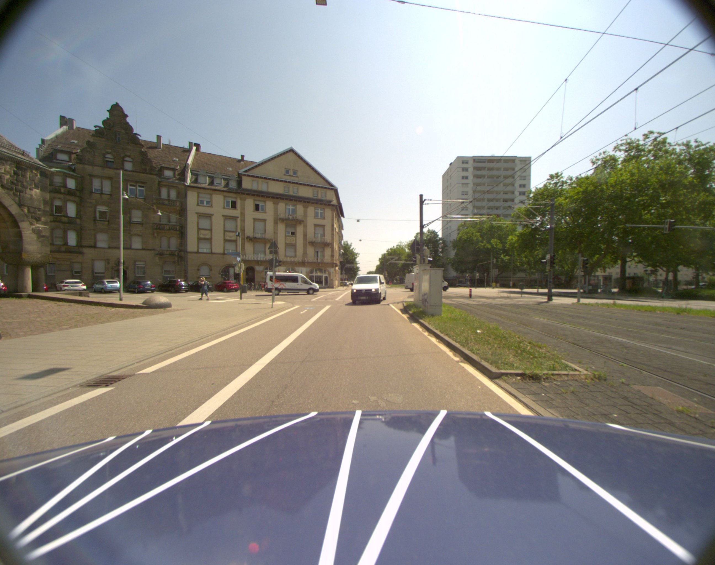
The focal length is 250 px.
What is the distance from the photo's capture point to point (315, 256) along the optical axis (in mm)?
45319

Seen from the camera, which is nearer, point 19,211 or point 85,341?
point 85,341

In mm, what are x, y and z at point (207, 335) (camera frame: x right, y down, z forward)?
(-4889, 1612, 8096)

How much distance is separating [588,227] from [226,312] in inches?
1588

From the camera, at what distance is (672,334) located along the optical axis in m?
7.23

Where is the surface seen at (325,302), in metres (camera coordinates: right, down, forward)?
(-2.57, 1.32, 19.14)

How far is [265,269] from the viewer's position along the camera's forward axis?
41632 millimetres

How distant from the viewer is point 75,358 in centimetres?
560

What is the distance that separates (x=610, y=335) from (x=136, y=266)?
155 feet

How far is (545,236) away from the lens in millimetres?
37647

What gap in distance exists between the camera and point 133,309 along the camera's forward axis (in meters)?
12.4

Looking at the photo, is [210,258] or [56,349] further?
[210,258]

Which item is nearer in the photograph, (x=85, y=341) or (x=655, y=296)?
(x=85, y=341)

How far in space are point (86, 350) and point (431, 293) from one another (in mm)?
9978

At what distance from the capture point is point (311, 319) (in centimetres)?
1126

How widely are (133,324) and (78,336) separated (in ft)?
6.99

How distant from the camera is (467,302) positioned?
16887 millimetres

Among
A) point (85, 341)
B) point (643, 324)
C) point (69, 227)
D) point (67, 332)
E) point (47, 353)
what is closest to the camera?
point (47, 353)

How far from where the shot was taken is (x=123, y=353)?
19.8 feet

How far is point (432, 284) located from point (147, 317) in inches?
481

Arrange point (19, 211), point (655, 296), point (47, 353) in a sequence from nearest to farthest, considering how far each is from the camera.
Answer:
point (47, 353), point (19, 211), point (655, 296)

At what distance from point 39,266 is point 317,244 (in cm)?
3469

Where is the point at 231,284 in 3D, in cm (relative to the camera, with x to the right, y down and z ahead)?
(-1713, -5, 3387)
